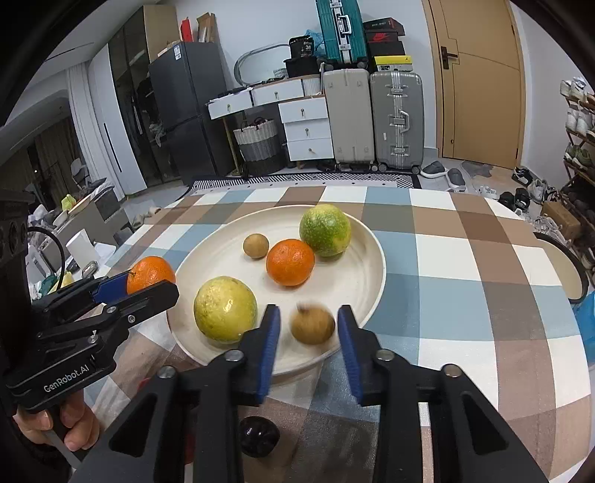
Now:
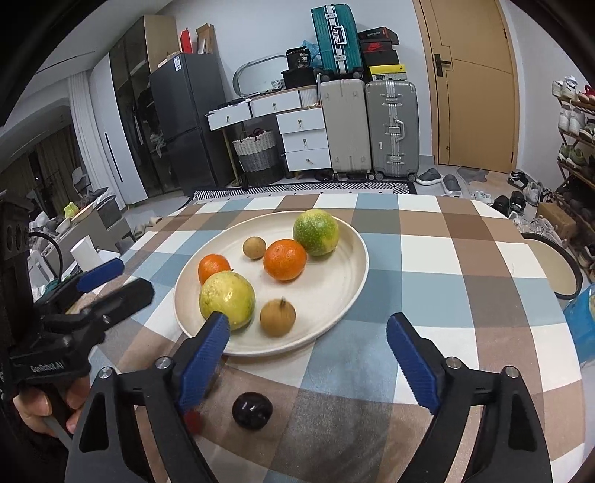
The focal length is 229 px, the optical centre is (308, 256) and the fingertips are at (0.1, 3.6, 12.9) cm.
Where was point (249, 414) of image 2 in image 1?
[255, 440]
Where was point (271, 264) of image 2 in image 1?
[275, 269]
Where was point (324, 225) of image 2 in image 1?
[335, 223]
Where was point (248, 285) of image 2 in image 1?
[248, 290]
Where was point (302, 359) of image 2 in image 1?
[312, 377]
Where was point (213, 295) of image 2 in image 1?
[211, 306]
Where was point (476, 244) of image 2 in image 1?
[493, 247]
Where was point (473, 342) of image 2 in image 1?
[493, 356]
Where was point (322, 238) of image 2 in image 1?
[333, 238]
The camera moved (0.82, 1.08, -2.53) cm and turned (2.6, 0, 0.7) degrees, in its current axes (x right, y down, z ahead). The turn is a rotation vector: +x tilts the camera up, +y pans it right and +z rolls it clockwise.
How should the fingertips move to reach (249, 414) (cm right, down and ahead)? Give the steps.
Same point in image 1: (255, 440)
Lens distortion: too large to triangulate
Estimated depth ≈ 11.8 cm
Right of the camera ≈ -3.8 cm
Down from the camera ≈ 10.1 cm
From the fingertips = (right, down, depth) − fingertips = (-3.8, 10.1, 11.8) − (0.1, 3.6, 12.9) = (-3.9, 6.5, -1.1) cm
If I closed now, would that point be between the fingertips? no
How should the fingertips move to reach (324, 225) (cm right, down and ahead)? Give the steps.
Same point in image 1: (335, 223)
Lens distortion: small
Without the rotation = (335, 223) rotated by (-2.6, 0, -0.7) degrees = (335, 233)
Shift in x = 335 − 324 = 11 px
Pixels from centre = 335 − 308 = 27 px
Depth = (focal length × move right − pixels from centre × move ahead) / shift = (229 × 0.82 − 27 × (-2.53)) / 11 = (187.78 − (-68.31)) / 11 = 256.09 / 11 = 23.3 cm
Right of the camera = (x − centre x) × depth / focal length = (324 − 308) × 23.3 / 229 = 1.6 cm
Down from the camera = (y − centre y) × depth / focal length = (225 − 256) × 23.3 / 229 = -3.2 cm
From the fingertips = (right, down, depth) − fingertips = (1.6, -3.2, 23.3) − (0.1, 3.6, 12.9) = (1.5, -6.8, 10.4) cm
If I closed now, would that point be between the fingertips? no
